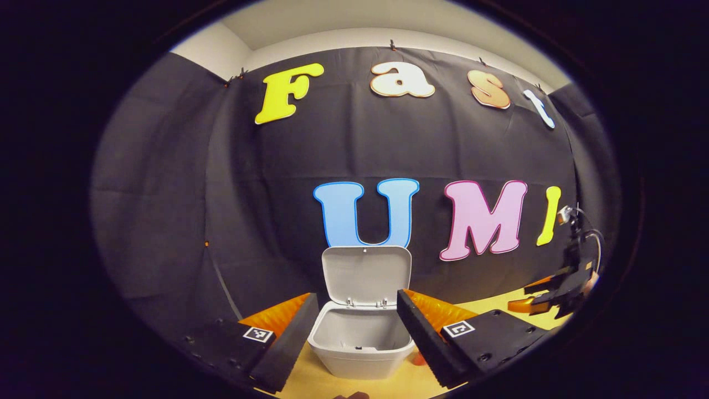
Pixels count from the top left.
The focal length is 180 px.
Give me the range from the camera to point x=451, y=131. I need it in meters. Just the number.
0.481
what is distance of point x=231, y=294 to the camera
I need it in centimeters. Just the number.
51.8
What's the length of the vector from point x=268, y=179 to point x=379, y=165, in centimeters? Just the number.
39.0
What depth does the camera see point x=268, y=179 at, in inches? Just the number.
22.7
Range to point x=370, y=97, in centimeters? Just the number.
51.3
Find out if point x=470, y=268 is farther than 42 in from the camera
no
